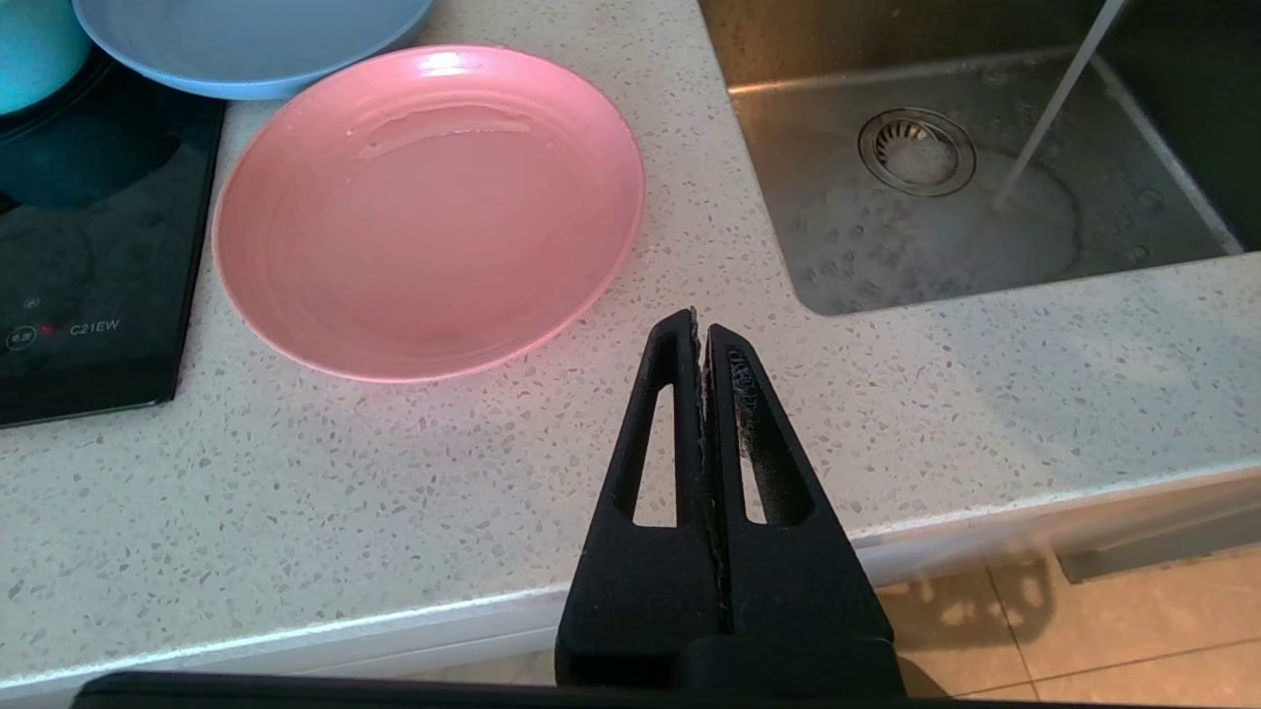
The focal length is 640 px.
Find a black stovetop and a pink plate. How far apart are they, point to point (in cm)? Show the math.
Black stovetop: at (89, 295), depth ~ 30.6 cm
Pink plate: at (428, 212), depth ~ 33.9 cm
Offset in the image plane ~ 16.1 cm
Depth offset = 33.9 - 30.6 = 3.3 cm
Straight-line distance = sqrt(offset in the image plane**2 + depth offset**2) = sqrt(16.1**2 + 3.3**2) = 16.4 cm
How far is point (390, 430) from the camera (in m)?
0.277
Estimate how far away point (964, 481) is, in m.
0.261
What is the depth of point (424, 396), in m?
0.285
